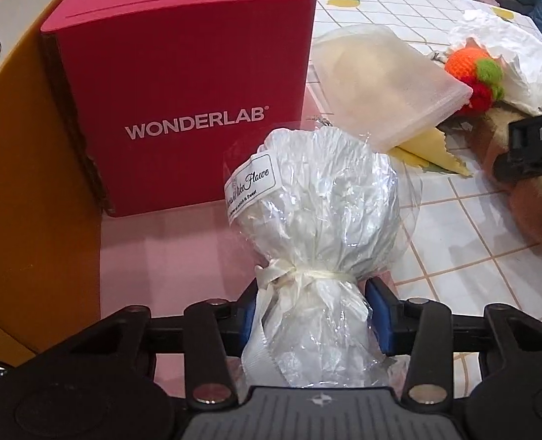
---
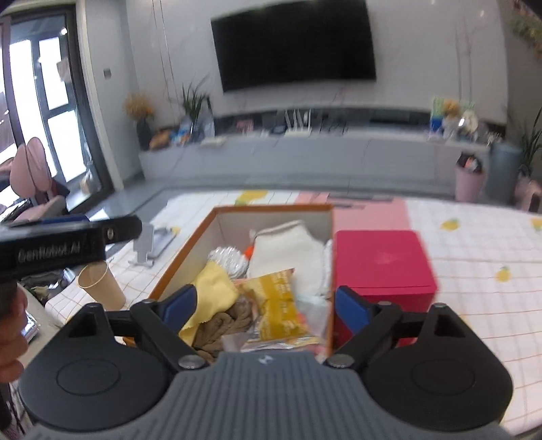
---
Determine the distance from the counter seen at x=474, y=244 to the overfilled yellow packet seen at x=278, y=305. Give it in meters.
Around 0.454 m

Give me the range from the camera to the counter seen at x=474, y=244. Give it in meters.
Around 0.410 m

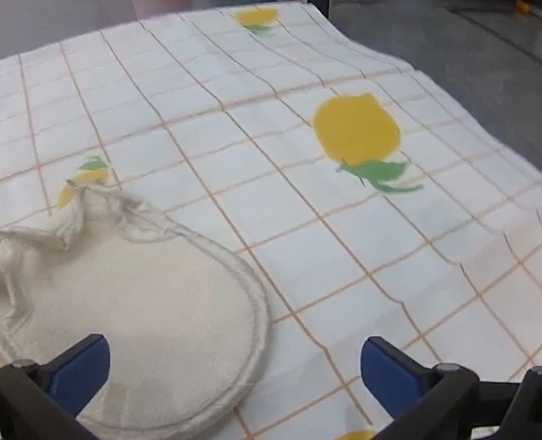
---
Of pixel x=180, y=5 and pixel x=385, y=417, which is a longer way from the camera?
Pixel x=180, y=5

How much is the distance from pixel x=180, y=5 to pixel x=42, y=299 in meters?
Around 1.235 m

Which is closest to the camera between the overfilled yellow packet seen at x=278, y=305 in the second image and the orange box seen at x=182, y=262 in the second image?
The overfilled yellow packet

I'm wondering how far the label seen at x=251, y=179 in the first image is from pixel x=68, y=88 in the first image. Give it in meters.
Around 0.092 m

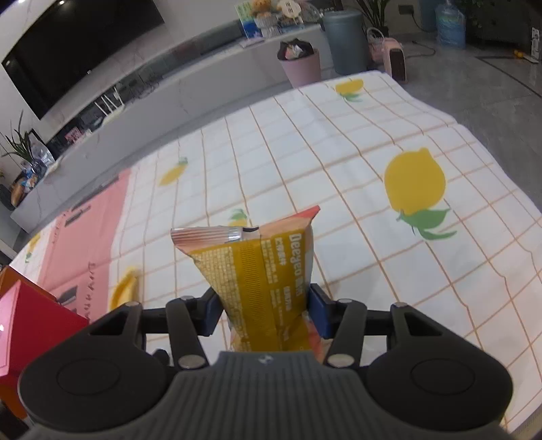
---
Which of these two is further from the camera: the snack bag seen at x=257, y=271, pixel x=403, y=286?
Pixel x=403, y=286

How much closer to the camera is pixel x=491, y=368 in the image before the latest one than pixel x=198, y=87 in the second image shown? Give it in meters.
1.768 m

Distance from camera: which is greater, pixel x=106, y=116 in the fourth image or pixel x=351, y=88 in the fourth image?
Pixel x=106, y=116 in the fourth image

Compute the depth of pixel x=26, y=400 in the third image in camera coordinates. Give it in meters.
Around 0.069 m

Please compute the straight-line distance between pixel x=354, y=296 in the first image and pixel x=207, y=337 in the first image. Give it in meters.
Around 0.051 m

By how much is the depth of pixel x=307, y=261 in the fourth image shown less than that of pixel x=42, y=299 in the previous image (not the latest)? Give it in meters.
0.073 m

